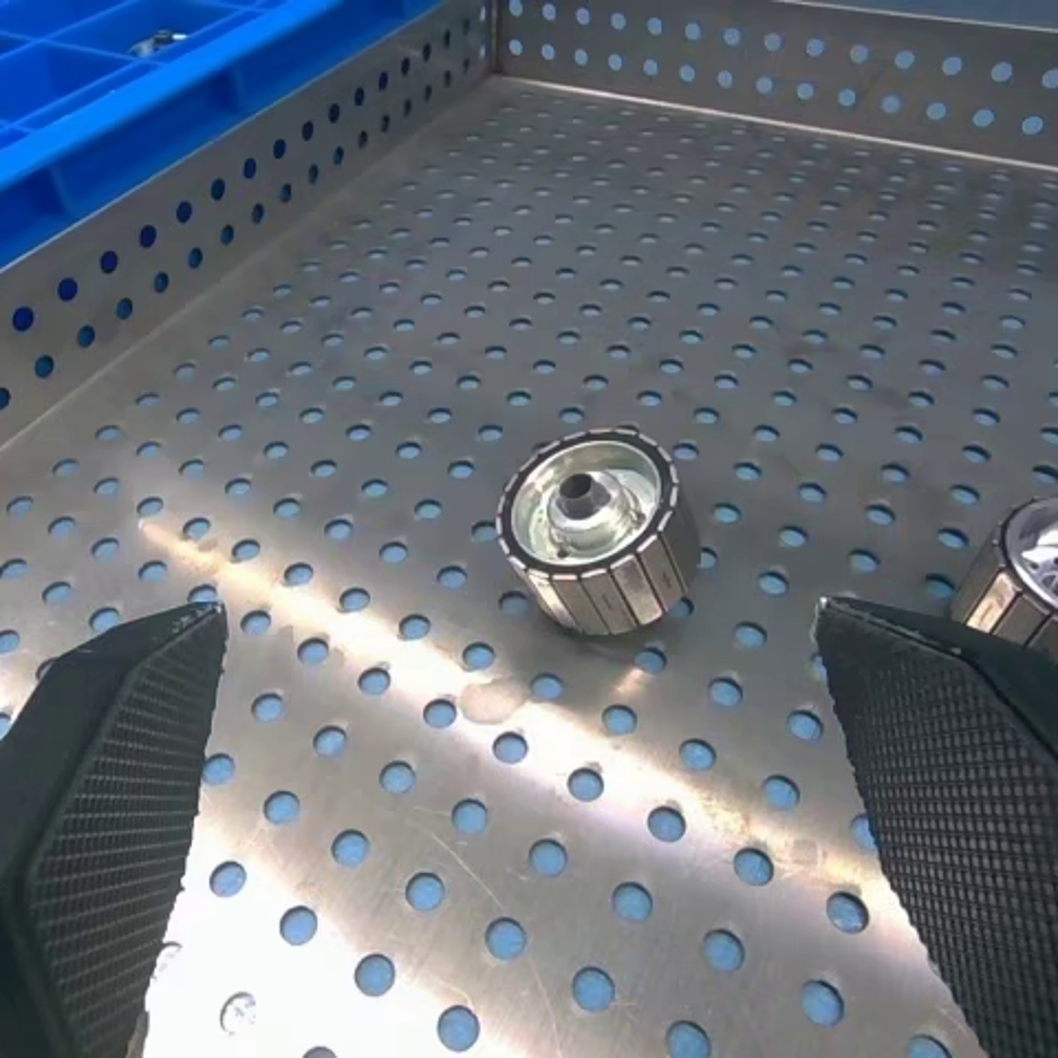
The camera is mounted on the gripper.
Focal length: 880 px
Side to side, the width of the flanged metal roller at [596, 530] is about 37 millimeters.
